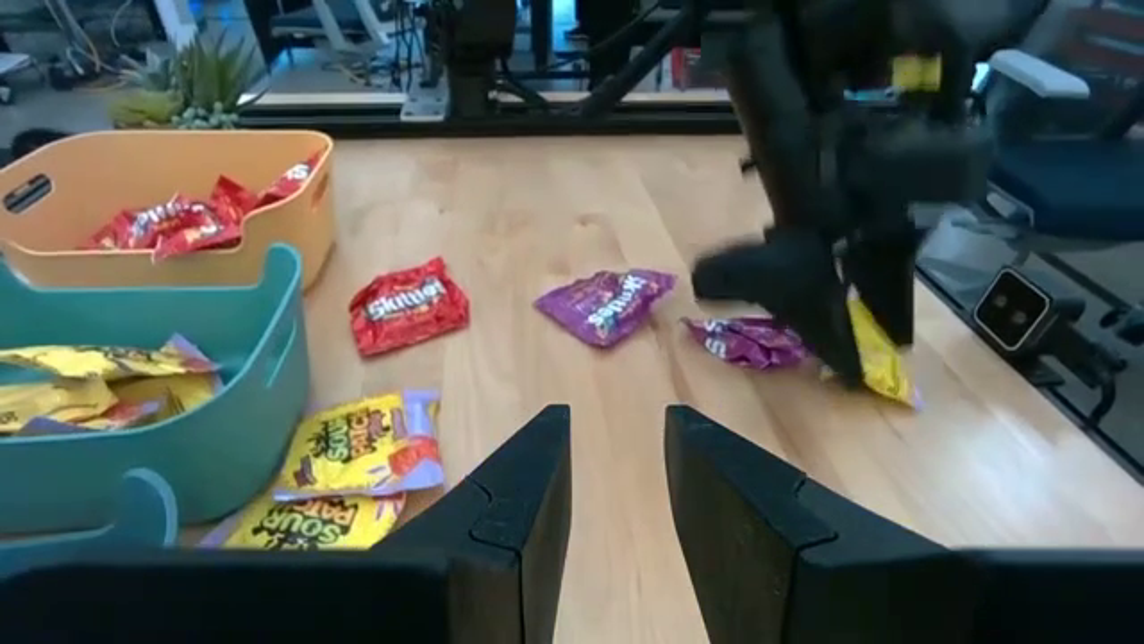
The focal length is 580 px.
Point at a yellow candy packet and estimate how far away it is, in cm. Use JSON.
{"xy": [335, 521], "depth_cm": 26.0}
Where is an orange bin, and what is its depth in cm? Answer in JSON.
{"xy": [100, 172], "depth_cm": 44.6}
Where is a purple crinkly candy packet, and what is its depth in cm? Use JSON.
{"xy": [601, 306], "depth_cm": 40.5}
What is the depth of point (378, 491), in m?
0.27
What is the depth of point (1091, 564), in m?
0.04
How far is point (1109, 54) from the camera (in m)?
1.68
